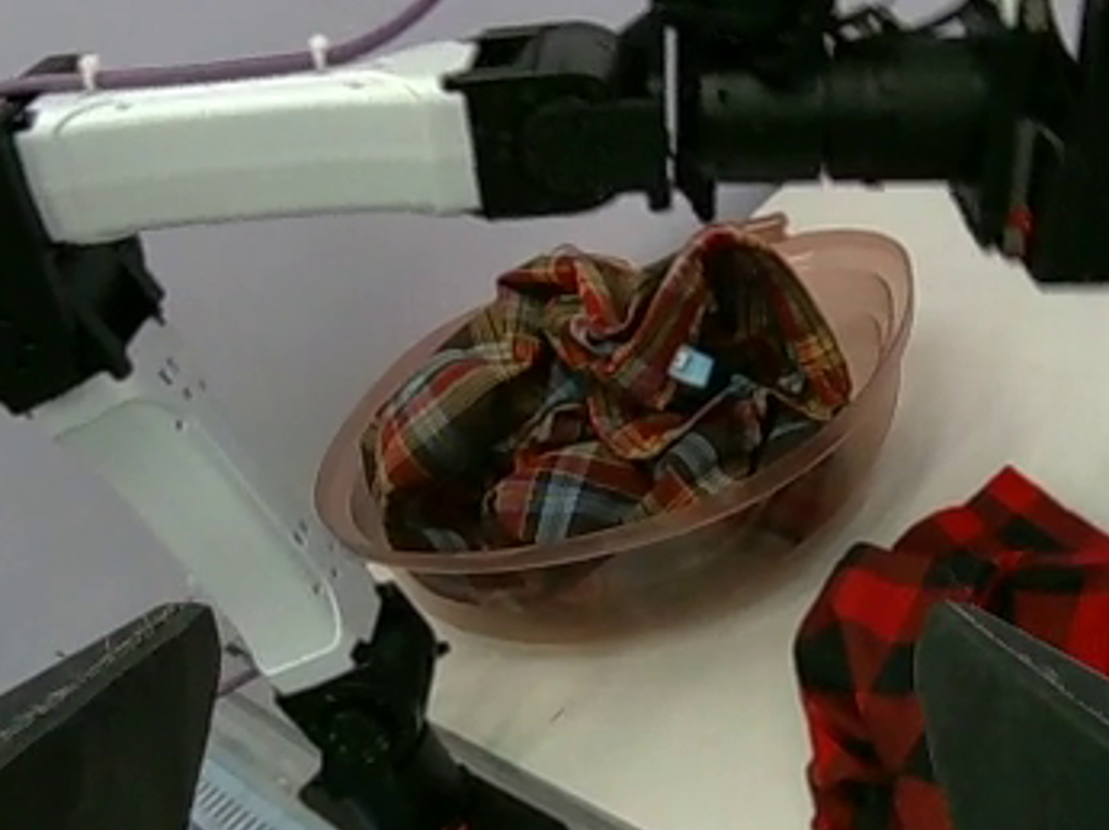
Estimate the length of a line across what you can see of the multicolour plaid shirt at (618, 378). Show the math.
Actual span ~ 32.0 cm
Opposite edges: (368, 462), (818, 312)
Apparent span = sqrt((818 - 368)**2 + (462 - 312)**2) = 474 px
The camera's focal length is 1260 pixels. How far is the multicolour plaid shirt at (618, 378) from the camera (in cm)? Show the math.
Distance = focal length * actual span / apparent span = 1260 * 32.0 / 474 = 85.1 cm
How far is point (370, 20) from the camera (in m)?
0.977
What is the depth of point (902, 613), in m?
0.630
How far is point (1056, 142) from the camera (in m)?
0.429
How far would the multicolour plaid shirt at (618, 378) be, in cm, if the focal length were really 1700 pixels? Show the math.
Distance = focal length * actual span / apparent span = 1700 * 32.0 / 474 = 114.8 cm
